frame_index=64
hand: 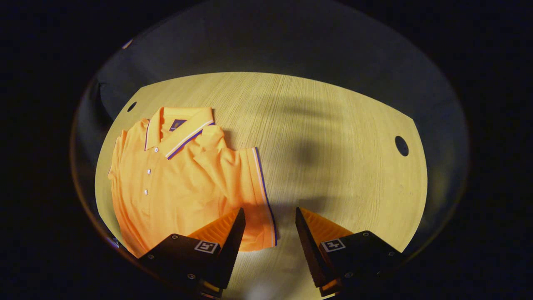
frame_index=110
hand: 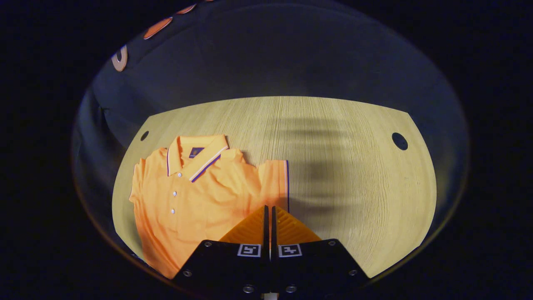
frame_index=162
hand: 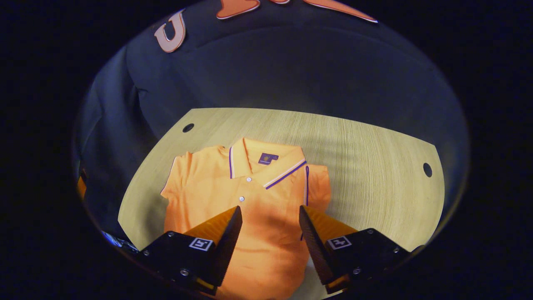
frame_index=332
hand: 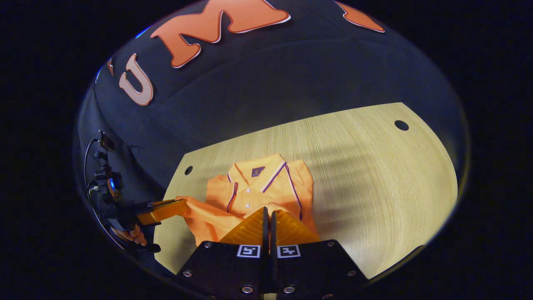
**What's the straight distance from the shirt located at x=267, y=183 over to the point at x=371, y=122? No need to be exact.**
39 centimeters.

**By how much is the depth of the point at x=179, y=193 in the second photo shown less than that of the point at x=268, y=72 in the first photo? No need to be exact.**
6 centimeters.

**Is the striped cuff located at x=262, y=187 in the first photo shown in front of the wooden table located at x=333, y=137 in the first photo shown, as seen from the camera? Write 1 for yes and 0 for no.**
1

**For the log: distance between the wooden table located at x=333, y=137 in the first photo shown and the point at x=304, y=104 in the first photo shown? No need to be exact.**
9 centimeters.

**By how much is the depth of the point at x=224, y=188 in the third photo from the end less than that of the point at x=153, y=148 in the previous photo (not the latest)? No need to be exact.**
21 centimeters.

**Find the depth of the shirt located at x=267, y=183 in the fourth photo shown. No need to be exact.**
32 centimeters.

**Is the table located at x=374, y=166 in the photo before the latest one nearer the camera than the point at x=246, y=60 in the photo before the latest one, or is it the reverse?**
The table located at x=374, y=166 in the photo before the latest one.

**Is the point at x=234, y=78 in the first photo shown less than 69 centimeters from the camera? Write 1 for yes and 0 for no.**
1

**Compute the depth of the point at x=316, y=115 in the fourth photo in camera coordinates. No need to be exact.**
45 centimeters.

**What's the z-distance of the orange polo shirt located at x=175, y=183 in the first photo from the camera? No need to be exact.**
17 centimeters.

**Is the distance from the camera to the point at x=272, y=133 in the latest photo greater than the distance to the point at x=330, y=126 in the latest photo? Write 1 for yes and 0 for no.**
1

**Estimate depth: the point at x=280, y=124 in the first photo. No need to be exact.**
22 centimeters.

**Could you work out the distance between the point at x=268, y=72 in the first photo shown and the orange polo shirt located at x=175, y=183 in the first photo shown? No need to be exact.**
34 centimeters.

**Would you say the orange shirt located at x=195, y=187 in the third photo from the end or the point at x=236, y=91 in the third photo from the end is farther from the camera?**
The point at x=236, y=91 in the third photo from the end.

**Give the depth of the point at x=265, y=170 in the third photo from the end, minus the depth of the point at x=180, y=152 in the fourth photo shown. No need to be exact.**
-46 centimeters.

